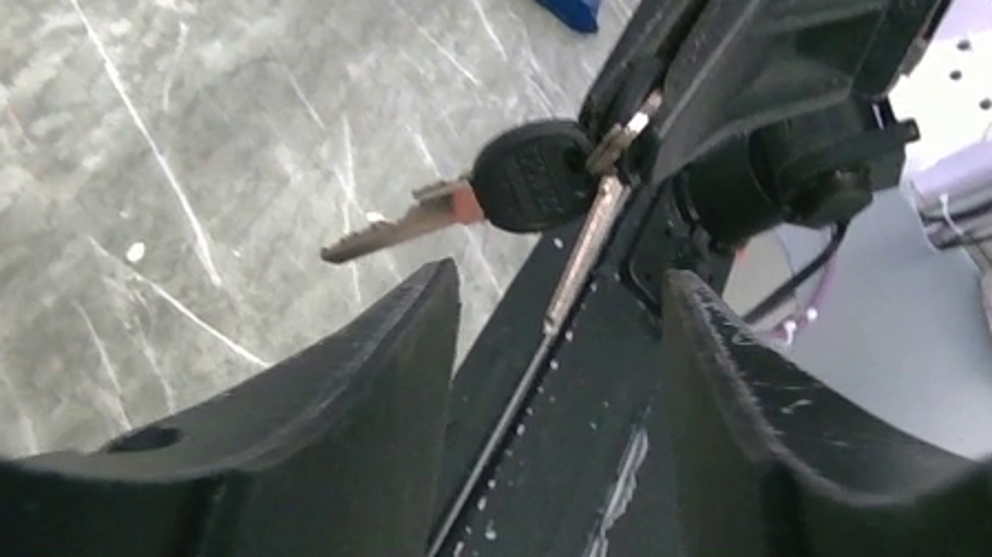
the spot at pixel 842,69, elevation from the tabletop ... 25 cm
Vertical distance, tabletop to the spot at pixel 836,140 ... 13 cm
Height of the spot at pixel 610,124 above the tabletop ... 24 cm
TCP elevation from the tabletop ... 22 cm
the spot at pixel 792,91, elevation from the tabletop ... 24 cm
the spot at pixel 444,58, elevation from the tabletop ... 0 cm
